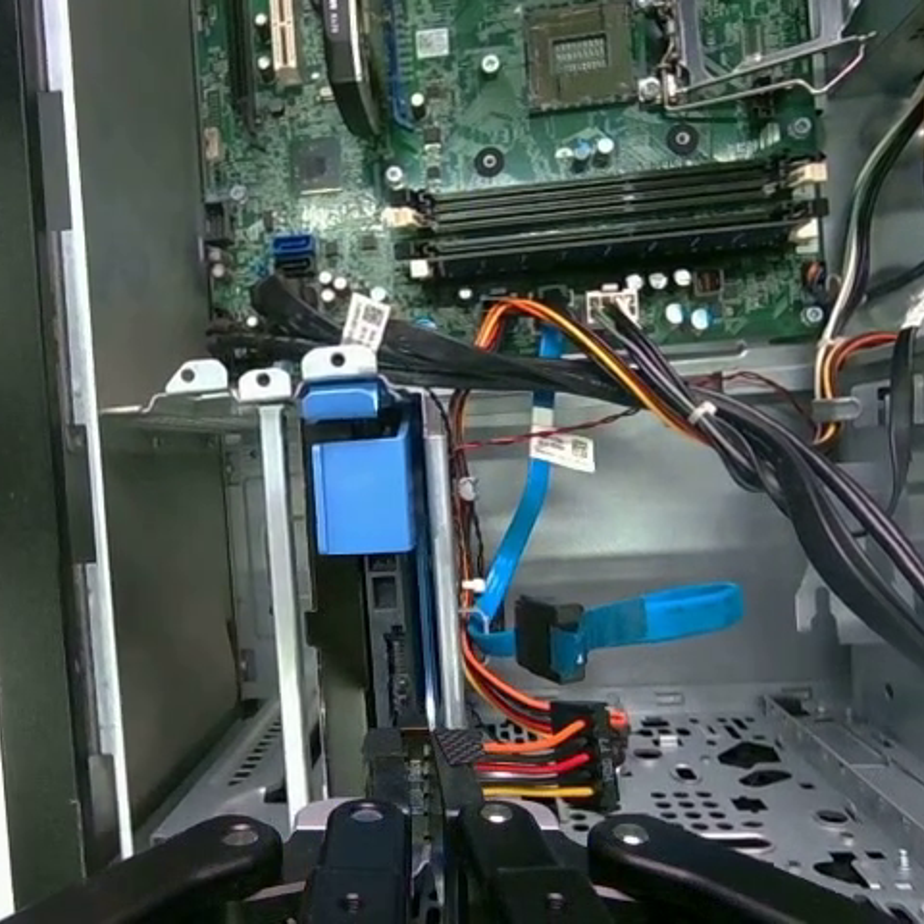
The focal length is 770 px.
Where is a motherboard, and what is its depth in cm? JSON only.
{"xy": [439, 158], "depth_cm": 31.1}
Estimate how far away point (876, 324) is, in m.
0.295
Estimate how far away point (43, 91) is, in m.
0.173
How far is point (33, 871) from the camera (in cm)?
17.2
